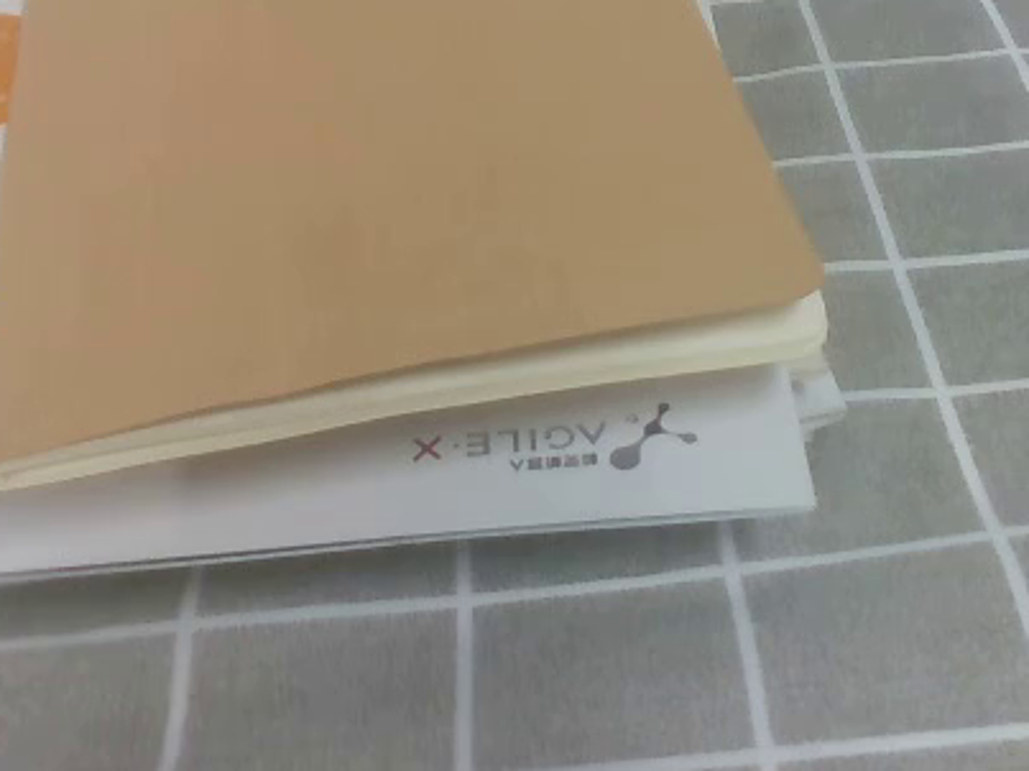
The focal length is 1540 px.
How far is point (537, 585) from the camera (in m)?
0.271
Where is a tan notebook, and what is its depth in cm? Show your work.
Pixel: (381, 134)
Edge pixels: (2, 174), (715, 55)
Apparent span = √((715 − 2)² + (174 − 55)²) = 723 px
Actual span ≈ 13.7 cm
Depth = focal length × actual span / apparent span = 1540 × 13.7 / 723 = 29.2 cm
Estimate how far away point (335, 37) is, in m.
0.312
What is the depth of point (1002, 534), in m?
0.274
